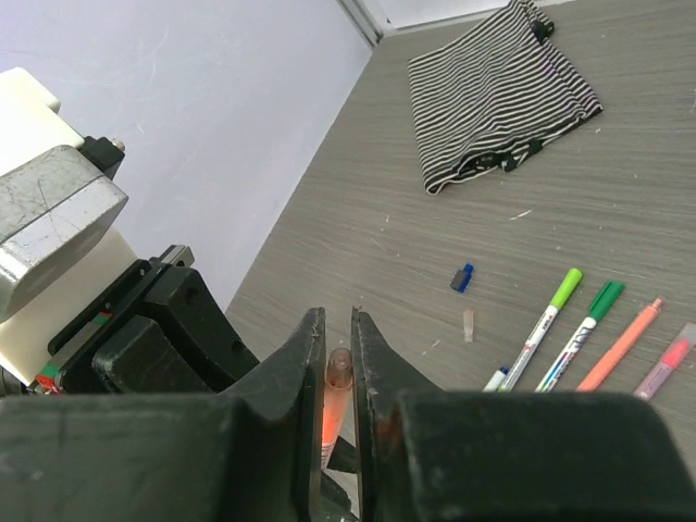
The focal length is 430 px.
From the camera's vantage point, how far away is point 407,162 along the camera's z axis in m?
0.632

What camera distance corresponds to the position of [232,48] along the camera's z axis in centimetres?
70.7

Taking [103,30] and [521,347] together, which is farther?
[103,30]

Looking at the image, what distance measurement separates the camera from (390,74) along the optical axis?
75.5 cm

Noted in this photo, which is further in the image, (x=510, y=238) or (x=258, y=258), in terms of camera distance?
(x=258, y=258)

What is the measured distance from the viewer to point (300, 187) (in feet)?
2.536

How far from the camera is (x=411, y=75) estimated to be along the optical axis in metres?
0.686

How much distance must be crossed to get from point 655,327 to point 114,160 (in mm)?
412

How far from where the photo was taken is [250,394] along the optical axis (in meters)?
0.077

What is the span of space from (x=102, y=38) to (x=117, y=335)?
0.614m

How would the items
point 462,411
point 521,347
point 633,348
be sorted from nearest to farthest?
point 462,411 < point 633,348 < point 521,347

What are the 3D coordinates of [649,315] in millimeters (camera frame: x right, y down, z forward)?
(260, 42, 357)

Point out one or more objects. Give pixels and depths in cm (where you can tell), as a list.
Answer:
- clear cap (469,325)
- short translucent orange pen cap (339,374)
- pink pen (666,359): 33.6 cm
- dark-green-capped pen (587,326): 38.1 cm
- light-green-capped pen (549,315): 40.3 cm
- blue cap (463,277): 47.8 cm

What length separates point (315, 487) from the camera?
9.0 centimetres

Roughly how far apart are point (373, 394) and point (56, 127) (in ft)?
0.413

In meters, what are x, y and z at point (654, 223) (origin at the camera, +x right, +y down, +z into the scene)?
(0.289, -0.039, 0.392)

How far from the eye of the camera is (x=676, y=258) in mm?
369

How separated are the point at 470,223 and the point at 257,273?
1.251ft
